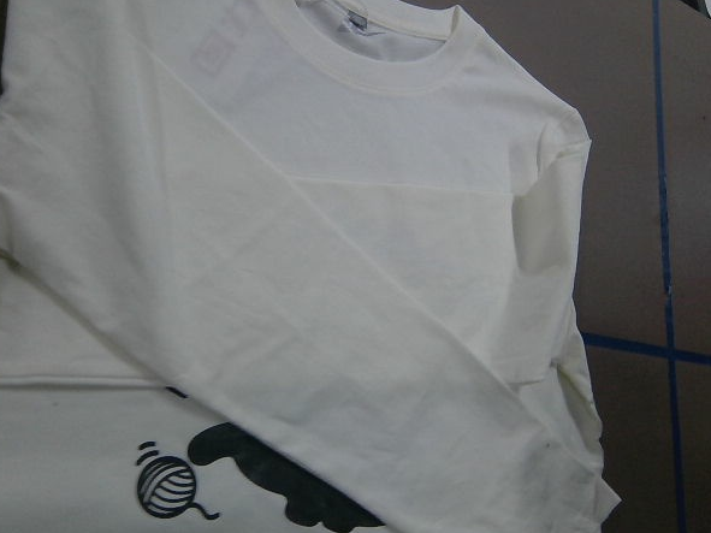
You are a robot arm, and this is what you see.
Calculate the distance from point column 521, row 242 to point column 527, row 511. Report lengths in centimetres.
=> 20 cm
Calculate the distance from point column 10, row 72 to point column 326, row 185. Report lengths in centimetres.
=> 19 cm
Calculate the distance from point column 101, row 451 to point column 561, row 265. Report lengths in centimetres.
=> 33 cm
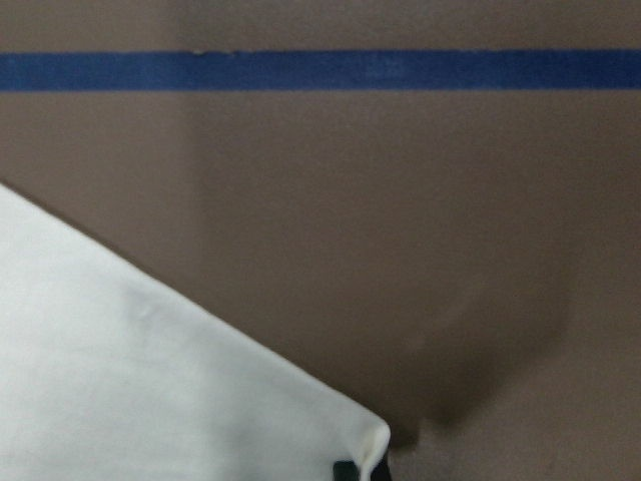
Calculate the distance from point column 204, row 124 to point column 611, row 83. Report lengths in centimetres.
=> 11 cm
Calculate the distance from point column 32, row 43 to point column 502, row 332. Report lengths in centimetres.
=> 16 cm
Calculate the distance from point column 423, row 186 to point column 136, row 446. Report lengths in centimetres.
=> 12 cm
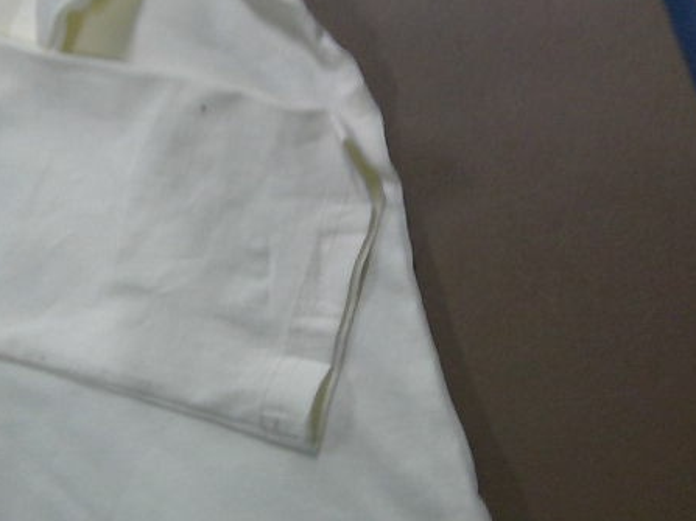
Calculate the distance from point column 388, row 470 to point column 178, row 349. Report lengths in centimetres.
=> 9 cm
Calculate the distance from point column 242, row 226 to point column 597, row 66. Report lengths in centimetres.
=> 13 cm
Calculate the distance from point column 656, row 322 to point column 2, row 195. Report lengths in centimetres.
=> 25 cm
